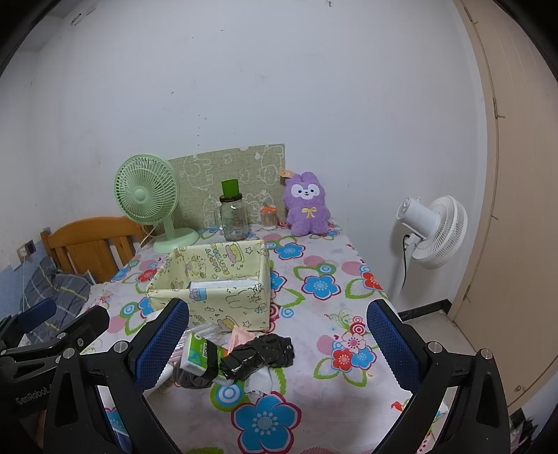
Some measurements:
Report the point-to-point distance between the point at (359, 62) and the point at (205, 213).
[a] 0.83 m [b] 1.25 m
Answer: [a] 0.83 m
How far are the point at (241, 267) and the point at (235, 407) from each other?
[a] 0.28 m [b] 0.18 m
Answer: [a] 0.28 m
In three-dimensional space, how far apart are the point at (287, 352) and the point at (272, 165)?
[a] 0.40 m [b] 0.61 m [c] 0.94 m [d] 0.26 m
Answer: [b] 0.61 m
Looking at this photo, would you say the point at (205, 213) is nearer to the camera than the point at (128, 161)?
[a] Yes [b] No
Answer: [b] No
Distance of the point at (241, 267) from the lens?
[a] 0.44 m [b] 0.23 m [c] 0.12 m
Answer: [a] 0.44 m
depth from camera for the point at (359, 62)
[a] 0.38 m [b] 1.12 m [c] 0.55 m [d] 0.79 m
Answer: [c] 0.55 m
